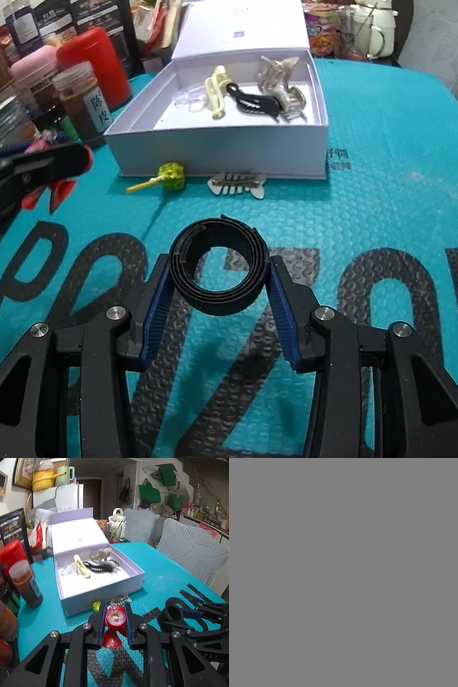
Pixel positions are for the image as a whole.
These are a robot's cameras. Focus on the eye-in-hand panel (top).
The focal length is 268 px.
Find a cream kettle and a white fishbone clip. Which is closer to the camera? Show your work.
Cream kettle: at (374, 16), depth ≈ 38.2 cm
White fishbone clip: at (237, 184), depth ≈ 24.6 cm
Compare the depths: 24.6 < 38.2
Answer: white fishbone clip
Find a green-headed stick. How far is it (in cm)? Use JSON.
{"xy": [171, 176], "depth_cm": 24.5}
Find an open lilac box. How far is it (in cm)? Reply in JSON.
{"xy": [226, 150], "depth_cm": 24.0}
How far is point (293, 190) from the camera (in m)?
0.234
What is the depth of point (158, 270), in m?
0.101
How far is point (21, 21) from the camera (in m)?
0.303
